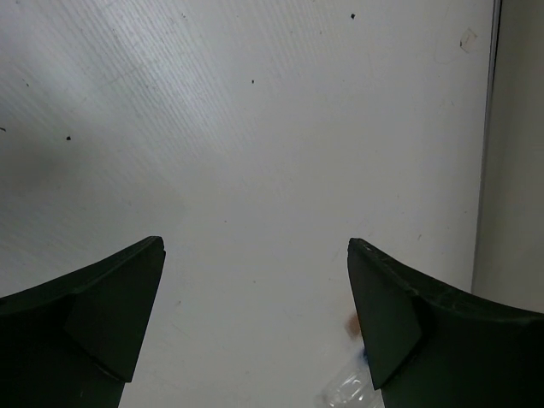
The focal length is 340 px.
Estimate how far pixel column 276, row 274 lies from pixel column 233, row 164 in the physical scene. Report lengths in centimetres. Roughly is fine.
approx. 13 cm
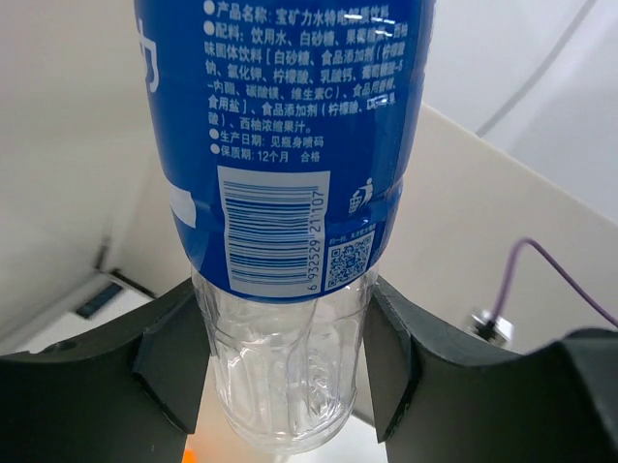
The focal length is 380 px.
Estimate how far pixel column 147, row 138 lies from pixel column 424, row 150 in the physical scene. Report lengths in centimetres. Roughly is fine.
approx. 47 cm
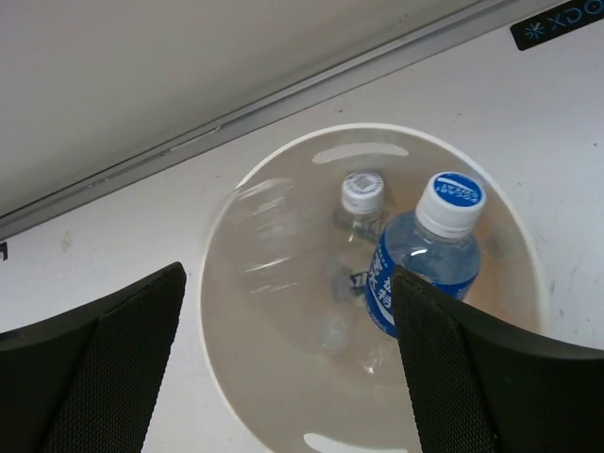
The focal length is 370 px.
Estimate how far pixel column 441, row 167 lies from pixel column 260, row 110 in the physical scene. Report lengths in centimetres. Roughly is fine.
approx. 37 cm
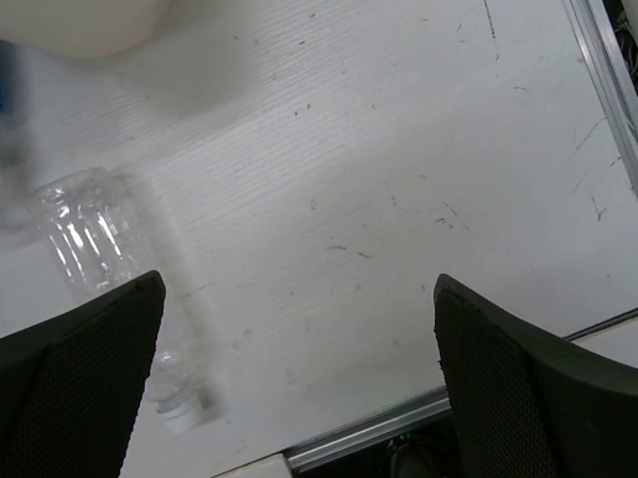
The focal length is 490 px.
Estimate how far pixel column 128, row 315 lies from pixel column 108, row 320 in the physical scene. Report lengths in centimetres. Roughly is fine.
approx. 1 cm
